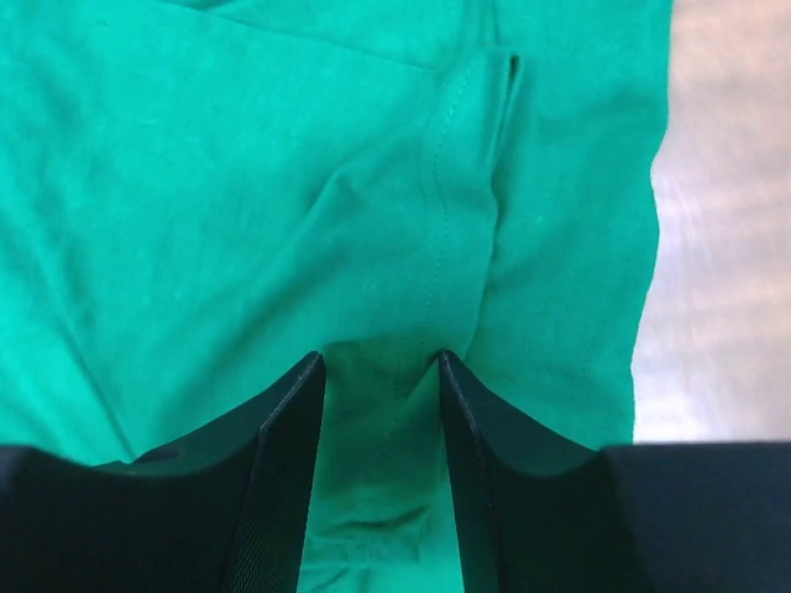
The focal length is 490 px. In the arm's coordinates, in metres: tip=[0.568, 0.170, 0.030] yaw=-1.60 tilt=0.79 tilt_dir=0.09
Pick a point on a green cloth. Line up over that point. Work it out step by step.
Green cloth: at (245, 185)
Going straight down, the gripper lands at: (379, 363)
Gap right in the image ~ -0.040 m
Gap up in the image ~ 0.054 m
Image right, in the arm's axes = (cos(yaw), sin(yaw)) = (cos(-1.60), sin(-1.60)) = (-0.029, -1.000)
Image up, in the arm's axes = (-sin(yaw), cos(yaw)) = (1.000, -0.029)
Move = gap right * image right + gap up * image up = -0.040 * (-0.029, -1.000) + 0.054 * (1.000, -0.029) = (0.055, 0.038) m
Target = tip + move = (0.568, 0.170) + (0.055, 0.038) = (0.623, 0.208) m
Length of the move = sqrt(0.055**2 + 0.038**2) = 0.067 m
Lined up before moving (within 0.02 m)? 0.067 >= 0.02, so no
